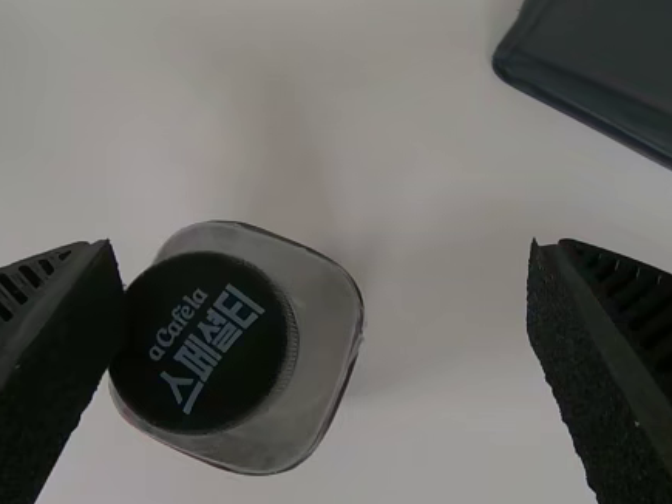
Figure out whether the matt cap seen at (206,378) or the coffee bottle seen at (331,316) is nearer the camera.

The matt cap, I think.

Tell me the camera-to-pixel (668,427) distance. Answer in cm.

About 6.9 cm from the camera.

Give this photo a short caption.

Capped bottle between gripper fingers

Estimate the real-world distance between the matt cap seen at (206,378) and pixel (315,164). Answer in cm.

It comes to 18.9 cm.

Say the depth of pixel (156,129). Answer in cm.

Maybe 30.0 cm.

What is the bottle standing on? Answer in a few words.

On a pale, flat surface

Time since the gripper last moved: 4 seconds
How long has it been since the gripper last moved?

It has been 4 seconds since the gripper last moved.

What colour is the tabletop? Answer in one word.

White

